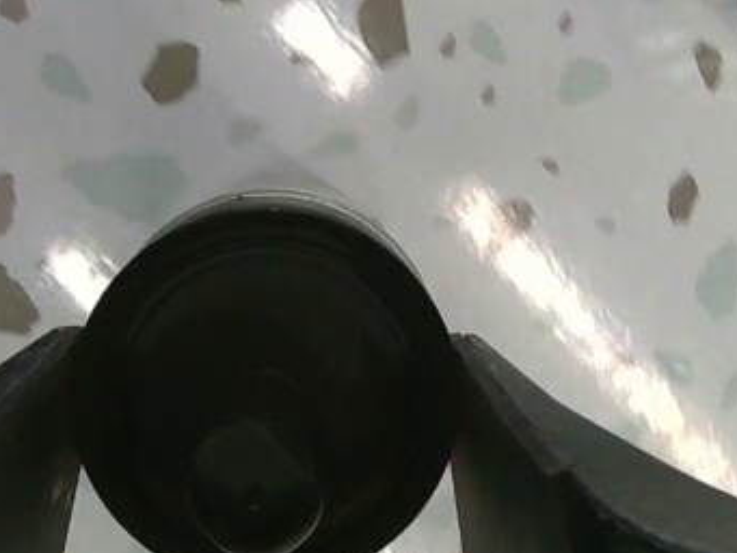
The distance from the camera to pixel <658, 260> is 246 millimetres.
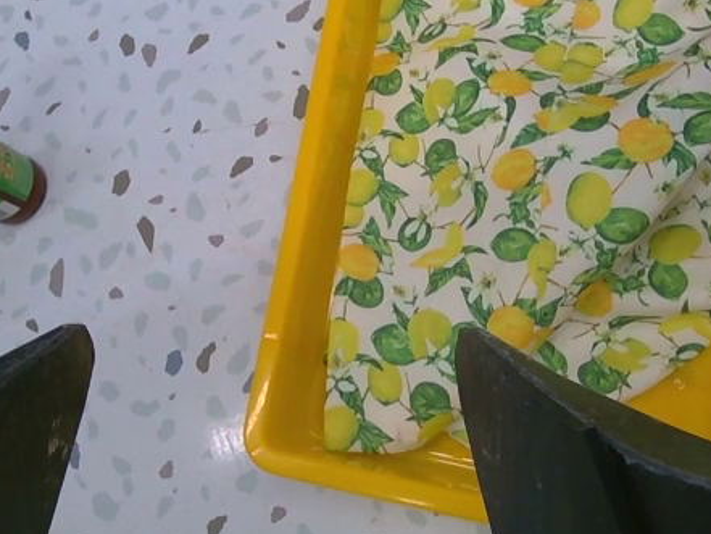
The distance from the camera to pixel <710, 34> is 320 millimetres.
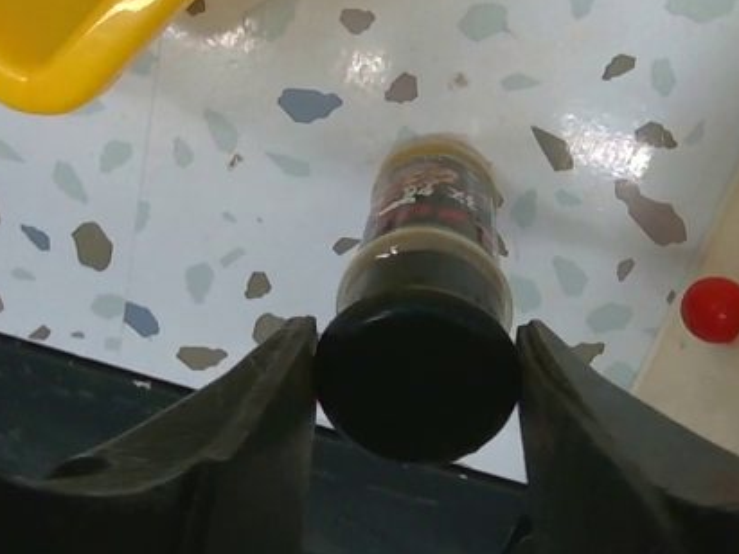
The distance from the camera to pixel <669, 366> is 229 millimetres.
